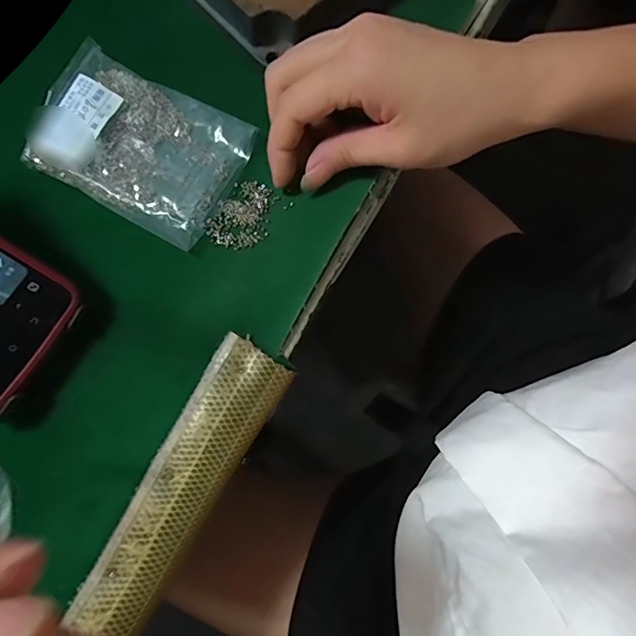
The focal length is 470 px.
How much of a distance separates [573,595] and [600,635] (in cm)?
1.2

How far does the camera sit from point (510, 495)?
0.641 ft

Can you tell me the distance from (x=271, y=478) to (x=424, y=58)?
2.886 ft

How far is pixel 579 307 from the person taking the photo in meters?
0.487

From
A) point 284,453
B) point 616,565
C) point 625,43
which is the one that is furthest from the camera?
point 284,453

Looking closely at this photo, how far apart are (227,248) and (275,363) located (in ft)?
0.227

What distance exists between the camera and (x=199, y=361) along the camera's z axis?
0.250 metres

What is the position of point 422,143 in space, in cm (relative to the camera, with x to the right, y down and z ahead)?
(5.0, -8.3, 22.3)

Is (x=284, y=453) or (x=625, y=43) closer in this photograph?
(x=625, y=43)

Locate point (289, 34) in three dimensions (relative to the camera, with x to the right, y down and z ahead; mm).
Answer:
(-16, -161, 267)

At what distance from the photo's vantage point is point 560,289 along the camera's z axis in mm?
506

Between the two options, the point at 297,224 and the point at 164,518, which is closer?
the point at 164,518

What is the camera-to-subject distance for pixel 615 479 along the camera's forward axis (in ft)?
0.547

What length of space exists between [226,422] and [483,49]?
219 mm

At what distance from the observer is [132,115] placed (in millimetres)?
266

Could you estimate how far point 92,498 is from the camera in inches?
9.50

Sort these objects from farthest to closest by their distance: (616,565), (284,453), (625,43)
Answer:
(284,453) > (625,43) > (616,565)

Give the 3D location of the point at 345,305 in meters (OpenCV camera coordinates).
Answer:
(0.055, -0.025, 0.951)

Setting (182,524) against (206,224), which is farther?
(206,224)

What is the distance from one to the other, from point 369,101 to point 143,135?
0.135m

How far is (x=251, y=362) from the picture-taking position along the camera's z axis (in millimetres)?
247

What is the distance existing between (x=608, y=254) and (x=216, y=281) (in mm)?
1021

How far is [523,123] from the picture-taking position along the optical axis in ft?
0.722
